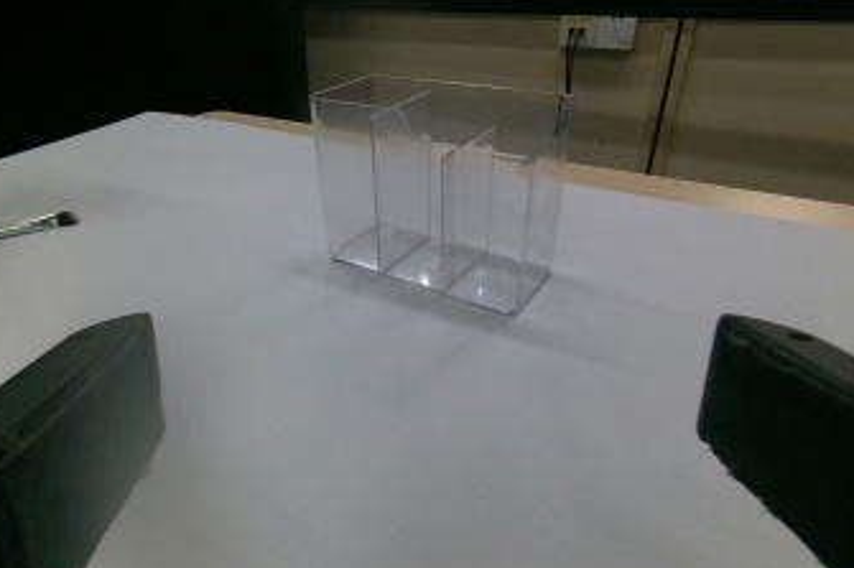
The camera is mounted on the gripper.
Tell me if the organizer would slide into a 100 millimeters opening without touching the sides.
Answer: no
